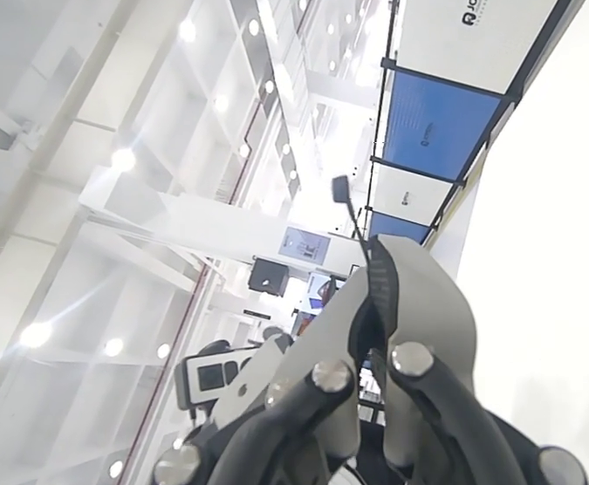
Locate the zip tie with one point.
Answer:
(340,187)

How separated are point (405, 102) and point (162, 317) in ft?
20.437

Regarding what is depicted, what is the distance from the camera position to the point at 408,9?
2.391 m

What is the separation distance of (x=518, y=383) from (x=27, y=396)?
268.58 inches

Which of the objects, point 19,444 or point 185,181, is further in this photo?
point 185,181

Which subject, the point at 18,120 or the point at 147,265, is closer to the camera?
the point at 18,120

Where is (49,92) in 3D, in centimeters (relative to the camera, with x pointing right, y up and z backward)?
(-289.9, 181.7, -577.8)

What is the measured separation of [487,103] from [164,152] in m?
5.337

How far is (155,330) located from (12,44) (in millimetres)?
4529

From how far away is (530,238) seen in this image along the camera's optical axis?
0.337 meters

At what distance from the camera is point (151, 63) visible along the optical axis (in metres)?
5.953

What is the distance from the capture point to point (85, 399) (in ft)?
22.341

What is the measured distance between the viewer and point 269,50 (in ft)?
25.260

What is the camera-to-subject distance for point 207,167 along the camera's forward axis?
7508 mm

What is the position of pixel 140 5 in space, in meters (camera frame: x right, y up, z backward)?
(-1.952, 3.202, -6.188)

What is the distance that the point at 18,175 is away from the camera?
5.492 m

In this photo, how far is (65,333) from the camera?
6.109 meters

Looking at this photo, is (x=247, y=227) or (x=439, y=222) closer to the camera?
(x=439, y=222)
